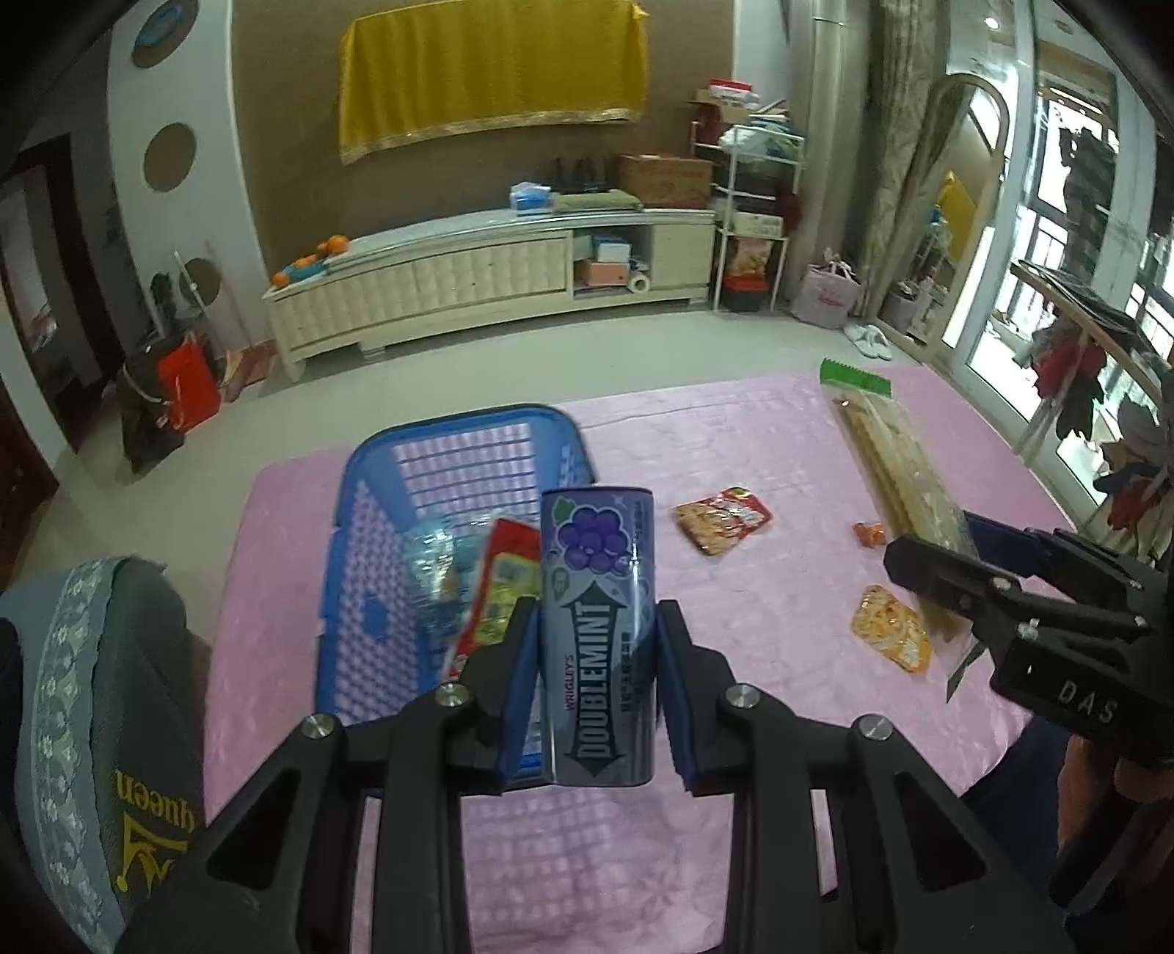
Which way, closer to the camera or farther from it, must the yellow-orange pouch at (891, 638) be carried to arrive at the white cabinet at (477, 279)?
farther

To drag the white cabinet at (477, 279) across to the red-and-yellow packet, does it go up or down in the image?
down

Relative to the purple Doublemint gum tin at (598, 638), tell me if the yellow-orange pouch at (891, 638) is right or left in the image.
right

Someone wants to drag the red-and-yellow packet to the yellow-orange pouch at (891, 638). Do they drag it right or left in the picture?
right

The red snack pouch at (723, 517) is the target. Does the purple Doublemint gum tin at (598, 638) need to go farther from the camera or closer to it to reach it? Answer with one word.
farther

